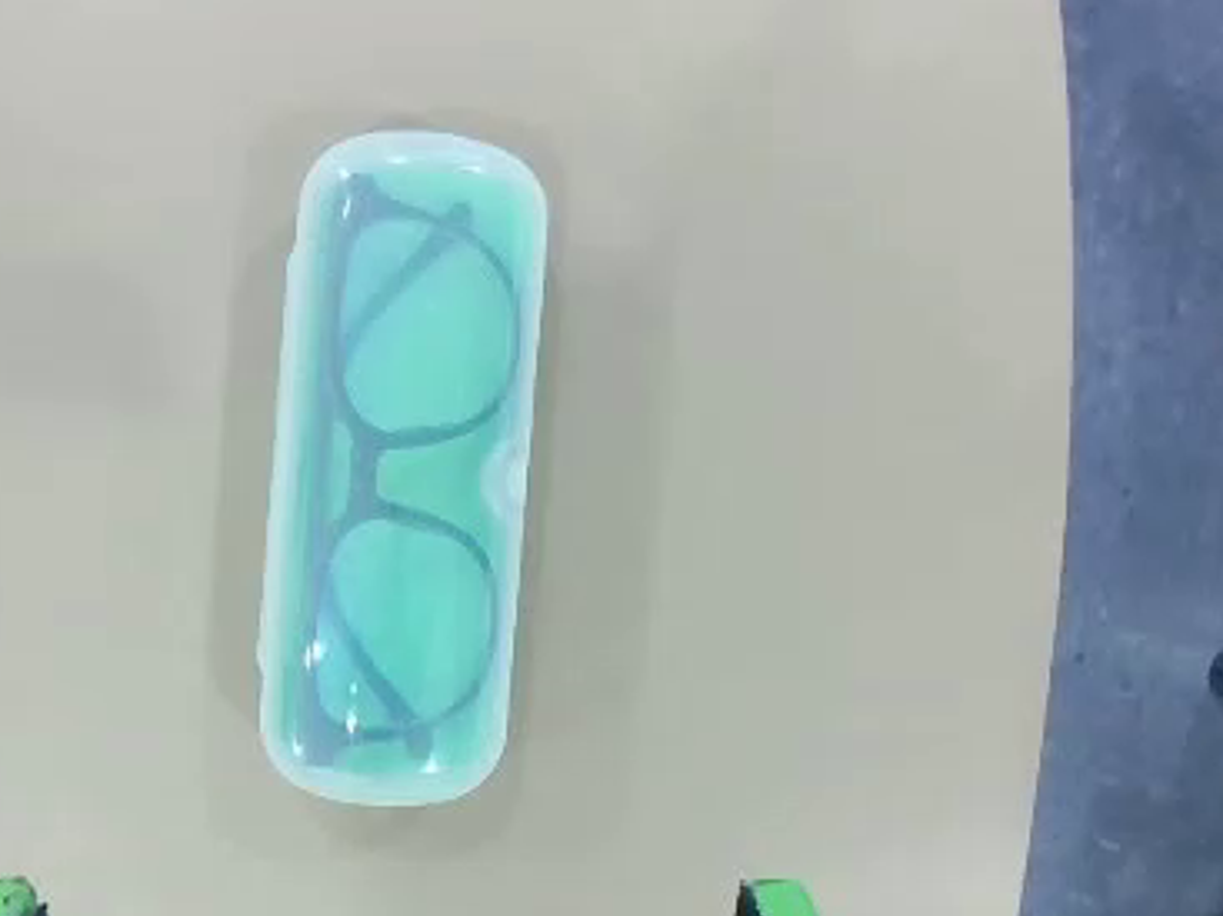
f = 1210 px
> Find the true width of the case. Tell me briefly.
That'd be about 6.1 centimetres.
> The case, length end to end? Tell me briefly.
About 16.4 centimetres, I think.
